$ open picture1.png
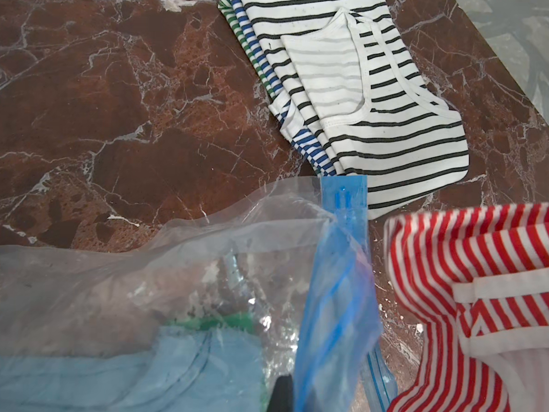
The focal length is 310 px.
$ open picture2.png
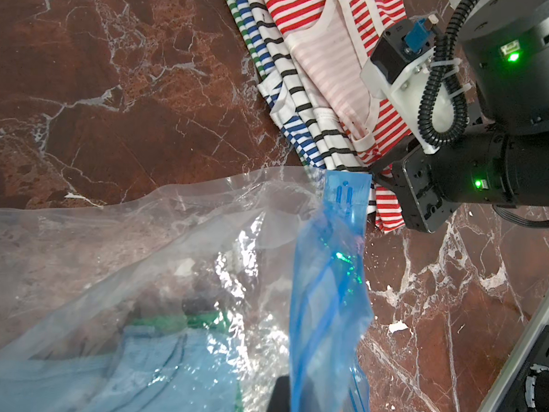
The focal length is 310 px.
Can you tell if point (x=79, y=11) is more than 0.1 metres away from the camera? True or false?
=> True.
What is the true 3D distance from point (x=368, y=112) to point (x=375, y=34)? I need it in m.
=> Approximately 0.097 metres.
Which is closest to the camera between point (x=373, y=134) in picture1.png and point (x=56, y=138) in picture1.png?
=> Point (x=56, y=138) in picture1.png, it seems.
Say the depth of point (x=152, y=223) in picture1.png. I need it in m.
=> Approximately 0.299 metres.
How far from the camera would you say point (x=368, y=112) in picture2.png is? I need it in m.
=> It's roughly 0.343 metres from the lens.
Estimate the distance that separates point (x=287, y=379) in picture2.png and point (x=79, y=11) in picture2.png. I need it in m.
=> About 0.328 metres, straight-line.
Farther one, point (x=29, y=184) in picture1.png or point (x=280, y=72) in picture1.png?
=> That's point (x=280, y=72) in picture1.png.
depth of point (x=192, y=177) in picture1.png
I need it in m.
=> The camera is 0.320 metres from point (x=192, y=177) in picture1.png.
